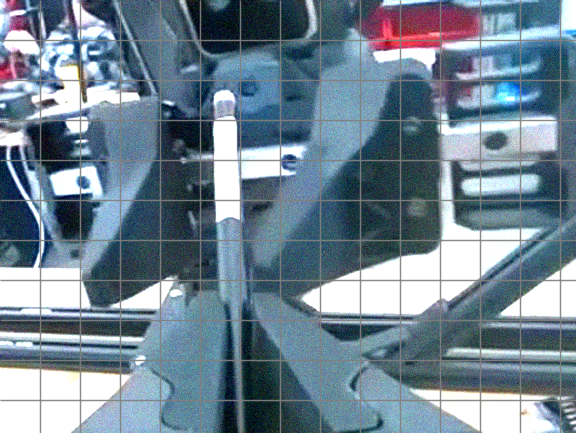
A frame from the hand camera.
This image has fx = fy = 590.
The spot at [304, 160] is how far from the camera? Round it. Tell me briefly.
I'd say 6 in.

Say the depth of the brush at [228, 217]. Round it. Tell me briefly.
About 5 in from the camera.

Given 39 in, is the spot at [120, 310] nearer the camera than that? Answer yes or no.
Yes.

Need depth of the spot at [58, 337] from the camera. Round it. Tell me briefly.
Looks like 19 in.

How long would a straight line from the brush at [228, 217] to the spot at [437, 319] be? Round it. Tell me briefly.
Somewhere around 13 in.

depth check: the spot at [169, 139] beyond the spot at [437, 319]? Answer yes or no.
No.

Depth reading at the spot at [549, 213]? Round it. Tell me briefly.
I'd estimate 7 in.

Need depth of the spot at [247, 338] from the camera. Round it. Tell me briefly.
It's about 4 in away.

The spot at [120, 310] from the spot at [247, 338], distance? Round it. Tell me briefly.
It's about 17 in.

